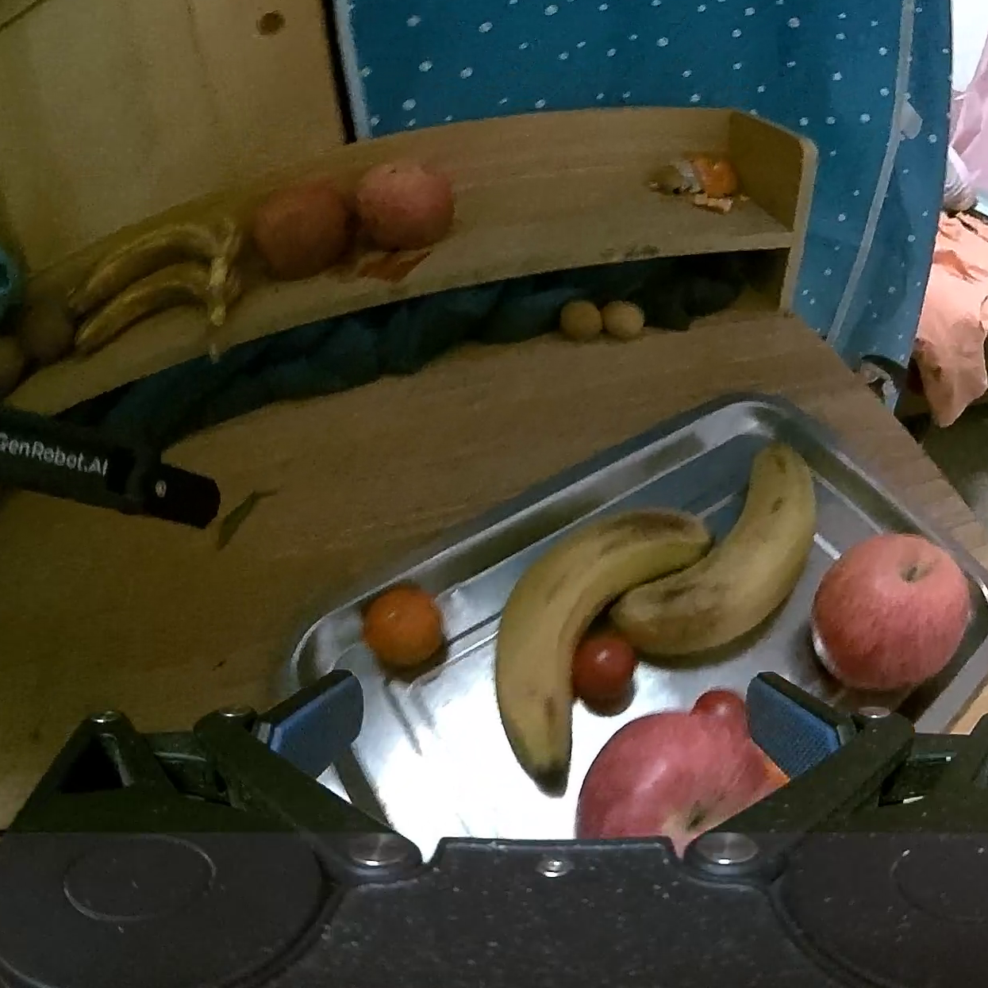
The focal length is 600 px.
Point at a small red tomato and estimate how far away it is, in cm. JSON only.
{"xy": [604, 663], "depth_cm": 22.1}
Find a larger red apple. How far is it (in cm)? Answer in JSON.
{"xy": [671, 778], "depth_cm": 16.1}
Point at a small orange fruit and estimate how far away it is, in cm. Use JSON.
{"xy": [403, 636], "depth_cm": 23.0}
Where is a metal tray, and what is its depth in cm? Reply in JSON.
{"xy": [715, 421], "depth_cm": 31.3}
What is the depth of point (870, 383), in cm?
55.2
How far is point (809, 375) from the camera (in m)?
0.353
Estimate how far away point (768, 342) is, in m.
0.377
